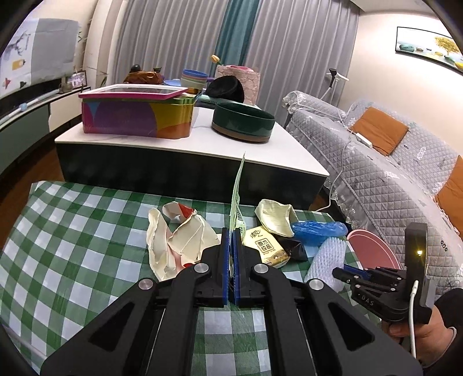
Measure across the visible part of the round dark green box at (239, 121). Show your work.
True size ≈ 13.2 cm
Edges: (213, 114), (272, 131)
Apparent size = √((272 − 213)² + (131 − 114)²) = 61 px
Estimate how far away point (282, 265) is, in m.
0.25
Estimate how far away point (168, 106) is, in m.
0.26
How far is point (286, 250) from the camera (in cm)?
24.8
